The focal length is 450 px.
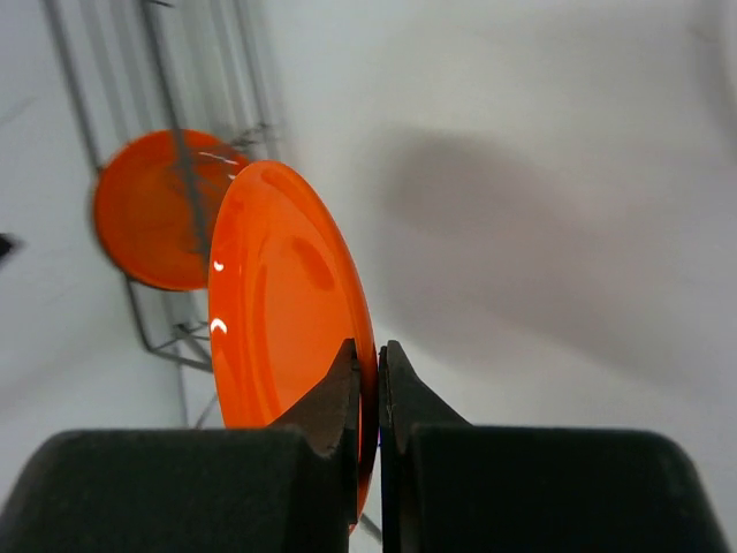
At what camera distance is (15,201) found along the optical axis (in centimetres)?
59.4

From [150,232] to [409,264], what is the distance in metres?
0.25

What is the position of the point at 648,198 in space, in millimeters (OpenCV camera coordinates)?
(125, -37, 205)

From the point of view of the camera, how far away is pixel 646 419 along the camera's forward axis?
9.04 inches

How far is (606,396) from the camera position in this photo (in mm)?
242

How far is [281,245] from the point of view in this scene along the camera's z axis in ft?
0.60

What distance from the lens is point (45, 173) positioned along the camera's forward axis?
1.982ft

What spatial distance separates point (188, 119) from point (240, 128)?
0.13 m

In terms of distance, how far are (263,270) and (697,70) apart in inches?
7.77

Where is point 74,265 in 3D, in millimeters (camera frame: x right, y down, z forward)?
(-448, -21, 670)

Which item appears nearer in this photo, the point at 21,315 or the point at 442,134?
the point at 442,134

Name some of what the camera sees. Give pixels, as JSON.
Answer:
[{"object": "rack", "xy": [159, 58]}]

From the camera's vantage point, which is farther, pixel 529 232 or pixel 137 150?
pixel 137 150

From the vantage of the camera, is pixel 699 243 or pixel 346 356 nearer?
pixel 346 356

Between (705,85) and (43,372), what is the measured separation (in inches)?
33.73

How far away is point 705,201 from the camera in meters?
0.19

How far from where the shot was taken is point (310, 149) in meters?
0.38

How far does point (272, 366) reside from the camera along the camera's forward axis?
206 mm
